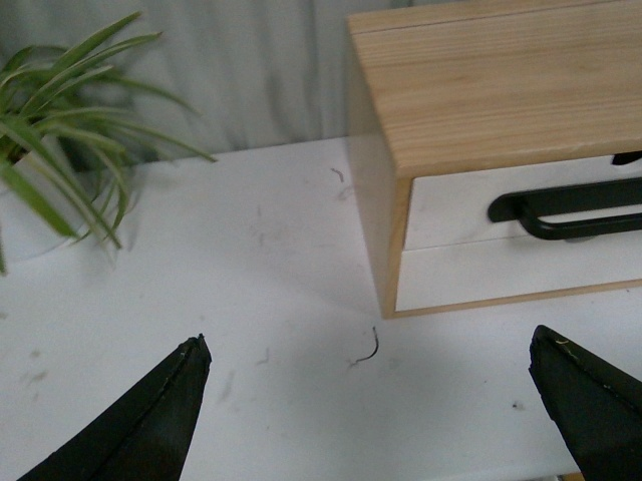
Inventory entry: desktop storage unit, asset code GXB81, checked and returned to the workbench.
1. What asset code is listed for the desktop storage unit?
GXB81
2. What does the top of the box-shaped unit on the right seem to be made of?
Wood
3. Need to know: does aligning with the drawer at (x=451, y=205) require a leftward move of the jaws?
no
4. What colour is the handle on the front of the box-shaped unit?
Black
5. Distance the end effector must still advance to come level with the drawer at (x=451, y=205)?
about 17.3 cm
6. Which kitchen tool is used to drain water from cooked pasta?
A colander
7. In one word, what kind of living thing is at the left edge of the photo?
Plant
